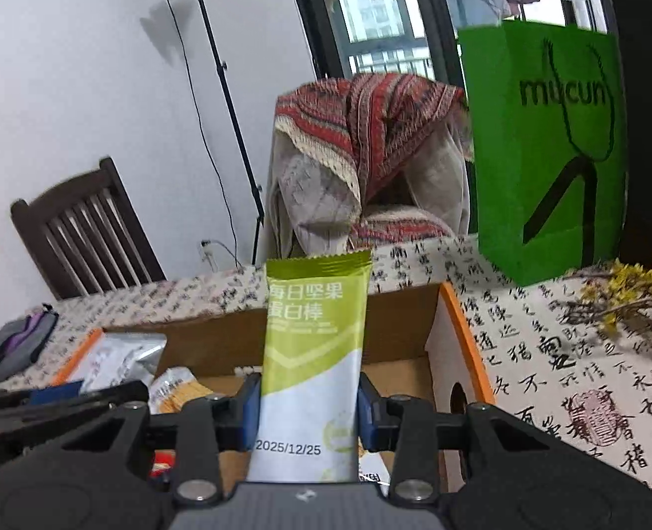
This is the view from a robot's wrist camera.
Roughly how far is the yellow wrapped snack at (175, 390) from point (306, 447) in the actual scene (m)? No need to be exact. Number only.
0.23

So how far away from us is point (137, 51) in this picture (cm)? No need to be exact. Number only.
117

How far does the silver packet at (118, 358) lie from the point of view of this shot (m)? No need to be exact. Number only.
0.20

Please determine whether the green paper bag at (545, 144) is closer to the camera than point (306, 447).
No

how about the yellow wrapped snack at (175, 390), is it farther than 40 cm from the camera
No

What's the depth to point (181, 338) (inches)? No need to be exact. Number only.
12

